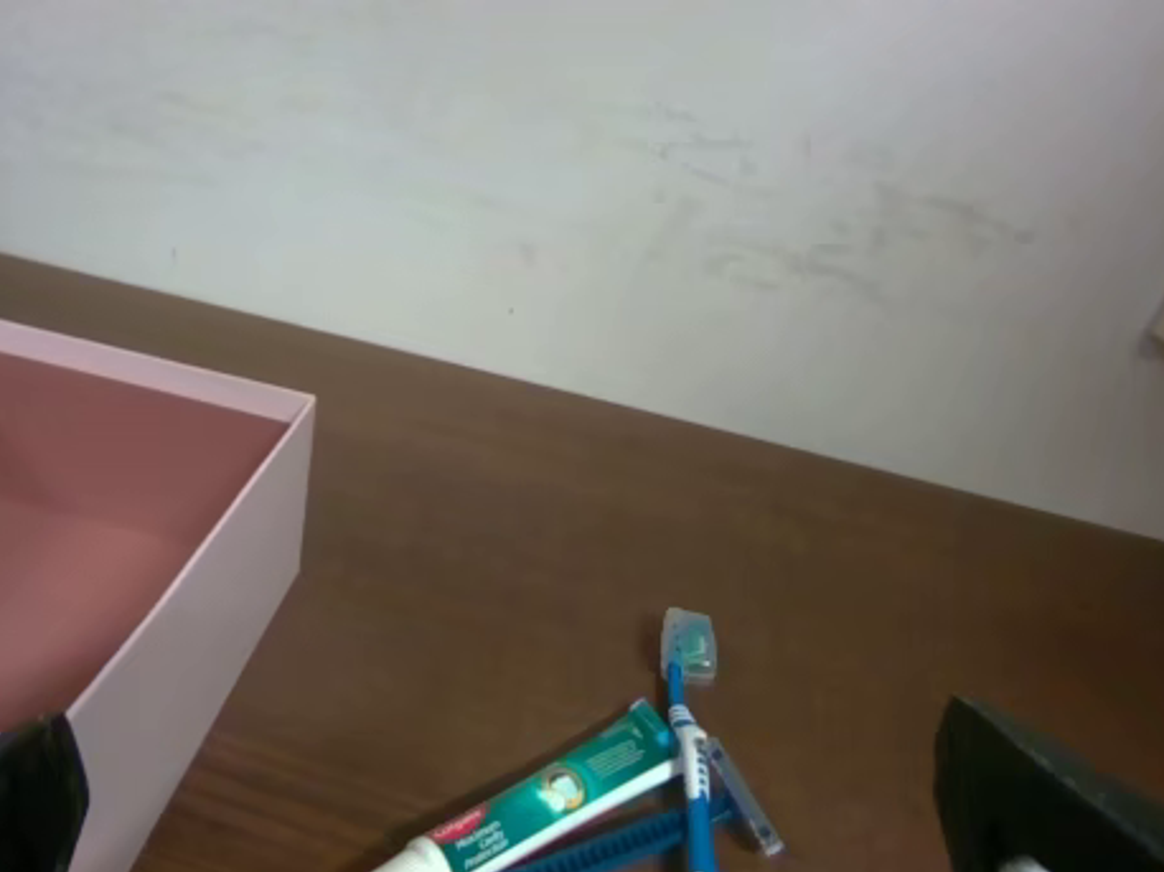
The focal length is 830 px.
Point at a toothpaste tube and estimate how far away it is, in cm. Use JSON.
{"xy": [618, 763], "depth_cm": 30.6}
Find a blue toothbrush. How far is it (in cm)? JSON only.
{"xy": [684, 634], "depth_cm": 37.8}
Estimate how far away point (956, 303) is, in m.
0.562
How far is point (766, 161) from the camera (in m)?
0.541
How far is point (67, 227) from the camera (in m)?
0.650
